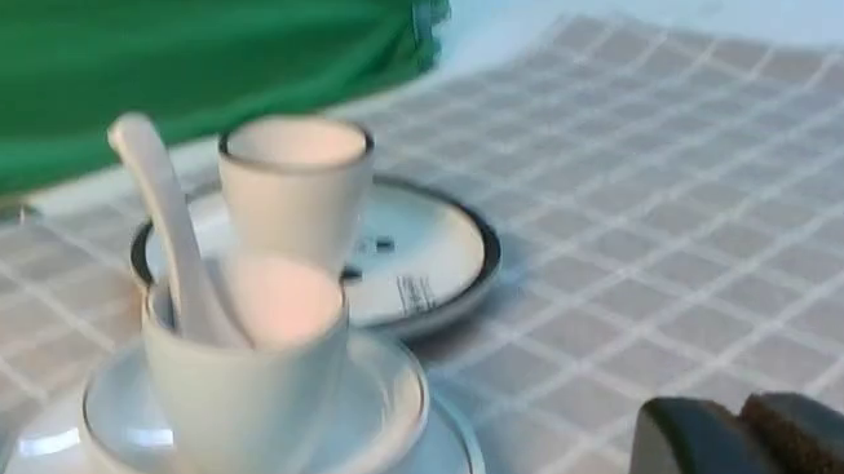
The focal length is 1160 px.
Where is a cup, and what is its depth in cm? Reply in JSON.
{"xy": [248, 397], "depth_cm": 39.3}
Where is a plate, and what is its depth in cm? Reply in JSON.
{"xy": [422, 271], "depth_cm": 62.2}
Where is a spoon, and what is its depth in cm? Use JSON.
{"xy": [135, 138], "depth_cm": 40.2}
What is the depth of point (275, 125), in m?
0.61
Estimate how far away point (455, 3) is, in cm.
116.8
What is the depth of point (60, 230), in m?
0.69
